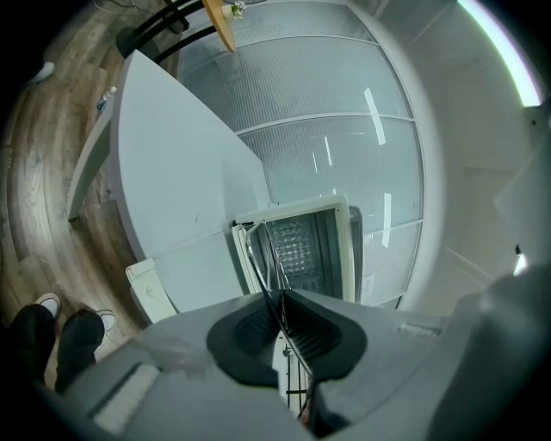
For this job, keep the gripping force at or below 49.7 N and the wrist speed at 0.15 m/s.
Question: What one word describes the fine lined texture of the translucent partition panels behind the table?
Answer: Ribbed

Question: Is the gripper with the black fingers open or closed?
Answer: Closed or nearly closed

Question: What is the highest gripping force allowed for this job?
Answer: 49.7 N

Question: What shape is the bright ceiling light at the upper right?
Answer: A long, narrow strip

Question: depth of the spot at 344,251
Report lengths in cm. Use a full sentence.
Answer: The photo places the spot at 344,251 at a depth of 27cm.

